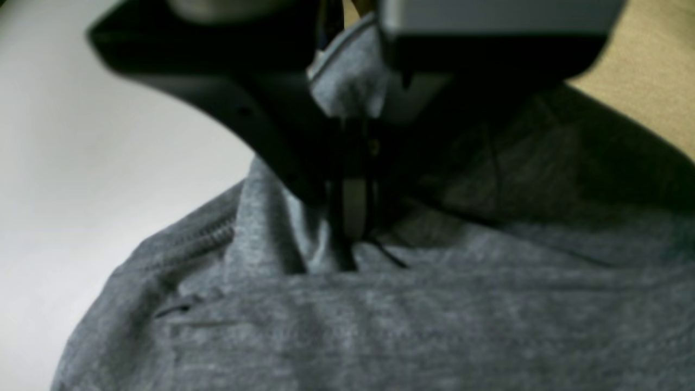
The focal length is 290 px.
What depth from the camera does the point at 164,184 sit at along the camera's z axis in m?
0.160

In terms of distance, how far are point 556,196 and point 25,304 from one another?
0.812 feet

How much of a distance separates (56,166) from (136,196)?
0.082 meters

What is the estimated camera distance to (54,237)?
0.525 ft

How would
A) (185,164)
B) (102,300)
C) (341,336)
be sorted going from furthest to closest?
(185,164), (102,300), (341,336)

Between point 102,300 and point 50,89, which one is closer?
point 102,300

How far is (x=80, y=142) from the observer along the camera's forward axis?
196mm

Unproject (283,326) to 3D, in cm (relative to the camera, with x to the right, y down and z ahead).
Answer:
(-2.2, 4.5, 10.1)

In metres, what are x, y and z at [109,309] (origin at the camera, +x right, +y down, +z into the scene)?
(-0.097, 0.047, 0.120)

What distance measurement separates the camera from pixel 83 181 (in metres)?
0.176

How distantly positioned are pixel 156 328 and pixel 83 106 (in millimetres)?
194

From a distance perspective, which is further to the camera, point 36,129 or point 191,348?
point 36,129

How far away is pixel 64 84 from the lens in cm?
24.0

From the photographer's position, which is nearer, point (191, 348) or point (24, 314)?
point (191, 348)

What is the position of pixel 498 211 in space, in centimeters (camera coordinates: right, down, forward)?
(5.8, 0.6, 11.3)

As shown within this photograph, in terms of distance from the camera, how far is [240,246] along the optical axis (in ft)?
0.389

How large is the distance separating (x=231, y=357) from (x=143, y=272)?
0.183ft

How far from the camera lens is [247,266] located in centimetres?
11.5

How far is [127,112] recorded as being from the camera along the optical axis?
200 mm

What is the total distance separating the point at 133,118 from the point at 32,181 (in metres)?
0.077

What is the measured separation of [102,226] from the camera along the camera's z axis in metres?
0.156

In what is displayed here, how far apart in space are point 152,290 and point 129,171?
8.5cm

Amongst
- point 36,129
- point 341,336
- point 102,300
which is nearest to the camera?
point 341,336
